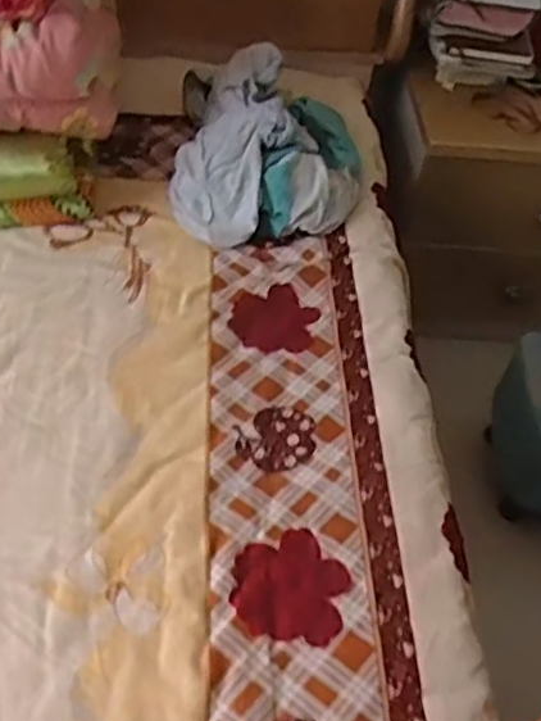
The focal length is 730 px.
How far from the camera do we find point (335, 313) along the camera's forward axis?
0.932m

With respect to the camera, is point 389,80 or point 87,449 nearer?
point 87,449

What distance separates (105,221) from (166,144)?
0.193m

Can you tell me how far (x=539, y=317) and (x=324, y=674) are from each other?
40.40 inches

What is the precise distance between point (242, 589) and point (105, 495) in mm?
172

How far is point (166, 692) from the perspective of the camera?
1.994 ft

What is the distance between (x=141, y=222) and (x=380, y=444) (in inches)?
18.39

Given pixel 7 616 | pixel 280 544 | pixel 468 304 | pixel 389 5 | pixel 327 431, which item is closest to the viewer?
pixel 7 616

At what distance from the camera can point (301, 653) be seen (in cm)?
64.7

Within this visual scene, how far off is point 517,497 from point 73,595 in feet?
2.727

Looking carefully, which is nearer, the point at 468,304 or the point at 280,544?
the point at 280,544

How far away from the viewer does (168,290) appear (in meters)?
0.934

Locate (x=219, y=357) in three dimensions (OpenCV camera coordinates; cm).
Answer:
(-6.1, -0.3, 87.2)

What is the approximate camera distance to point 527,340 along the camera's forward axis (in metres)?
1.255

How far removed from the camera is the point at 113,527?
0.711 m

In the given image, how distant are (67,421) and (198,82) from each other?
64.4 cm

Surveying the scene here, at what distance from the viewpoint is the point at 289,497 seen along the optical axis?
0.754 meters

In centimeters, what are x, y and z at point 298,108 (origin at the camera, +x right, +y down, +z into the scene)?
(4.0, -36.8, 109.1)

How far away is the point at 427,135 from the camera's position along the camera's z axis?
1.225m

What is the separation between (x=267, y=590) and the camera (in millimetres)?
683

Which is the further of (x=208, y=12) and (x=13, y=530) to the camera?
(x=208, y=12)

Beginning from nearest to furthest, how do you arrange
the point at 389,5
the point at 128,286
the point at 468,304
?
the point at 128,286 → the point at 389,5 → the point at 468,304

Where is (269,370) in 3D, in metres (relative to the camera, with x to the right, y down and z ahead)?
(-0.001, 0.012, 0.868)
